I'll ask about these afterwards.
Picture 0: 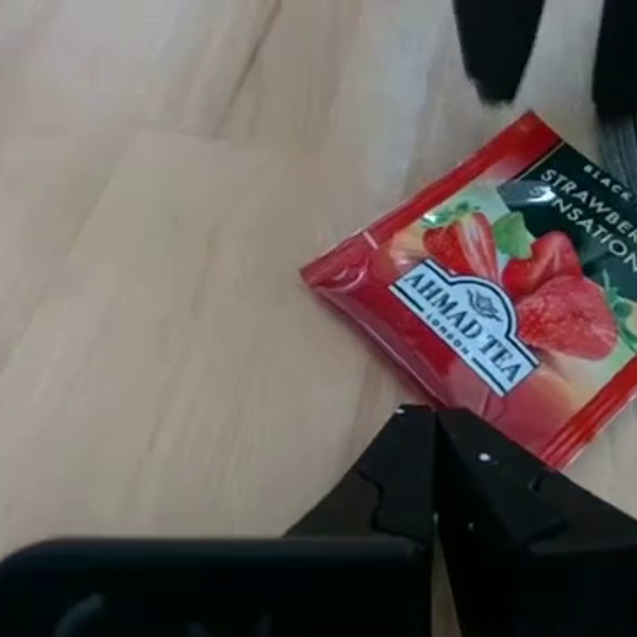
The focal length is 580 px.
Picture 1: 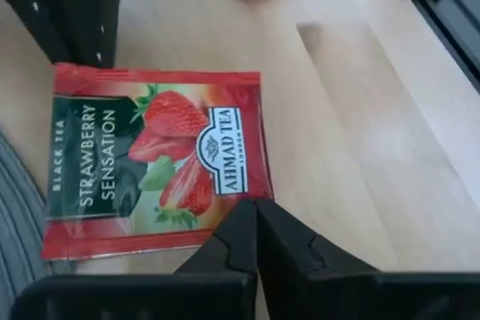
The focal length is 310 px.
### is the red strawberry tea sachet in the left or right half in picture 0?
right

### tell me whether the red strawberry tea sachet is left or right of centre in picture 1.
left

